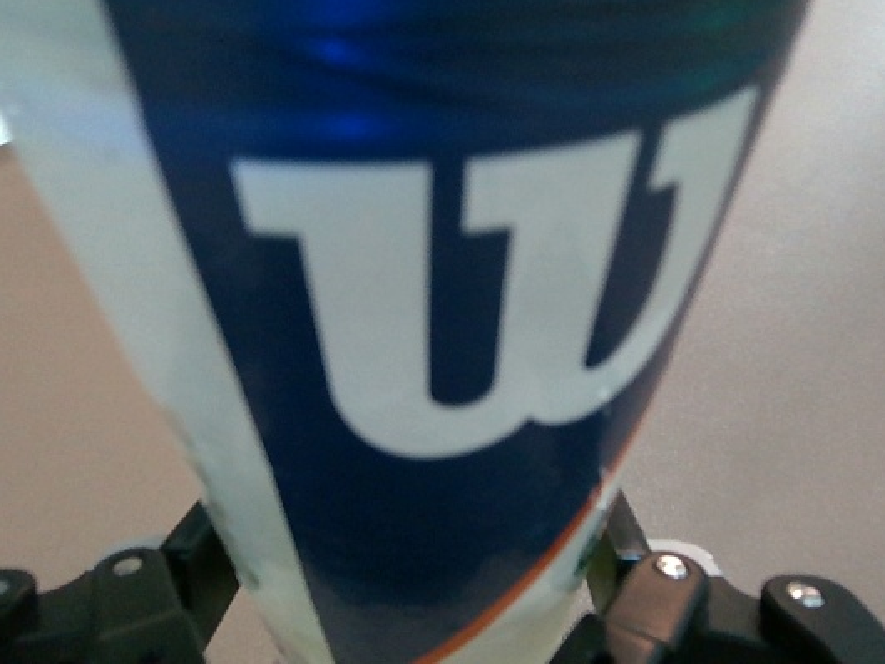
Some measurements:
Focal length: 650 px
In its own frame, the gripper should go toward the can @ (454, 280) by 1 cm right and 7 cm up.
